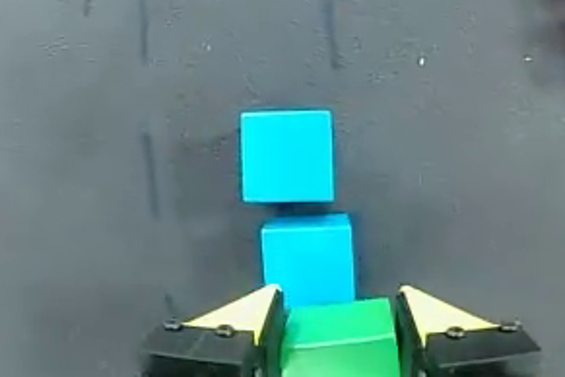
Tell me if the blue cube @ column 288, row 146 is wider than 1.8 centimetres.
yes
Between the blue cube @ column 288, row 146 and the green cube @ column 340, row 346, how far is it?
6.7 centimetres
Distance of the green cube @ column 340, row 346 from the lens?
8.9 centimetres
